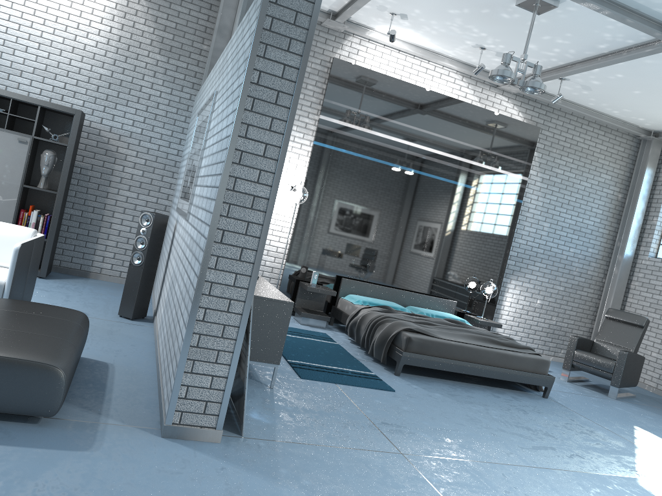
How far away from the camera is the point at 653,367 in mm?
8647

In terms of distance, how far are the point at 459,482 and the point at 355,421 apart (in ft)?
2.94

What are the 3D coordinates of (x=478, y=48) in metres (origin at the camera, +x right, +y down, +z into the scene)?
(1.91, -2.59, 7.43)

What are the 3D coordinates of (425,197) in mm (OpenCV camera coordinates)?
(1347, -727, 8211)

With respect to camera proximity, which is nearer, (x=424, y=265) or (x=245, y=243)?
(x=245, y=243)

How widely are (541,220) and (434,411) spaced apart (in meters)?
5.22

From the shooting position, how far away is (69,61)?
6.76 metres

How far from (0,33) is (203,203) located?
463 cm

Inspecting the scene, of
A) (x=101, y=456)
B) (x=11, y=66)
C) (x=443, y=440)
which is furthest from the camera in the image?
(x=11, y=66)

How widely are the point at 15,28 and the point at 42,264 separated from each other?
2734 mm

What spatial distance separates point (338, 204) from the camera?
7821 millimetres

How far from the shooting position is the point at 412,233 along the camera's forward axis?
821 centimetres

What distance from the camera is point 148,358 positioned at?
4.39 meters

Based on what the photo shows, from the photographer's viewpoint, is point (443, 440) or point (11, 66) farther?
point (11, 66)

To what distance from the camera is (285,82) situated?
307 centimetres

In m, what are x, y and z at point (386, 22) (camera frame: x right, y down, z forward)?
(0.70, -2.87, 7.29)

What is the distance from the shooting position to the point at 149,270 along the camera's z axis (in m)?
5.52

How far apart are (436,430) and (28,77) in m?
5.93

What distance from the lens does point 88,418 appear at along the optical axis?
3083mm

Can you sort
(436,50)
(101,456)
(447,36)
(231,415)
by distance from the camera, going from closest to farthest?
(101,456)
(231,415)
(447,36)
(436,50)

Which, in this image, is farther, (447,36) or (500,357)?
(447,36)

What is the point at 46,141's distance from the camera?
6266mm

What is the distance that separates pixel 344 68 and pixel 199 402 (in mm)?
5631
